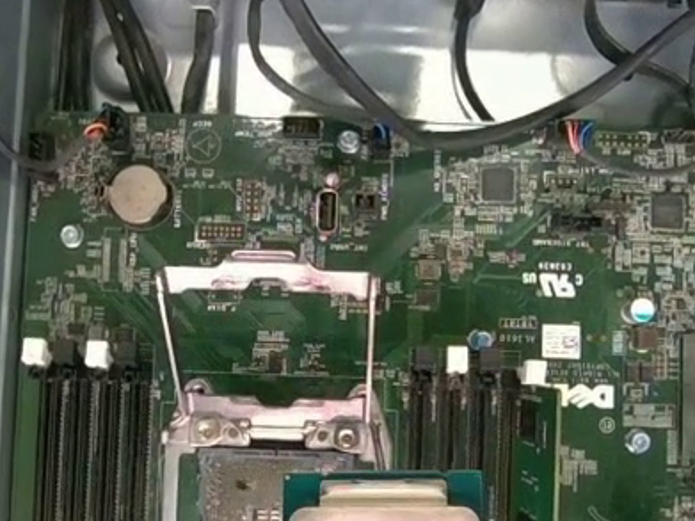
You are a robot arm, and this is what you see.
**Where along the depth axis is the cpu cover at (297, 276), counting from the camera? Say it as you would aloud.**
twenty-four centimetres

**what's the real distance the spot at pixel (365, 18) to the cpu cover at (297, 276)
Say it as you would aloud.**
ten centimetres

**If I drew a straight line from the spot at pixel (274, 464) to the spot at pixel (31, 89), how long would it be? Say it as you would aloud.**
fifteen centimetres

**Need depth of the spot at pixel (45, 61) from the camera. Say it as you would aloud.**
twenty-six centimetres

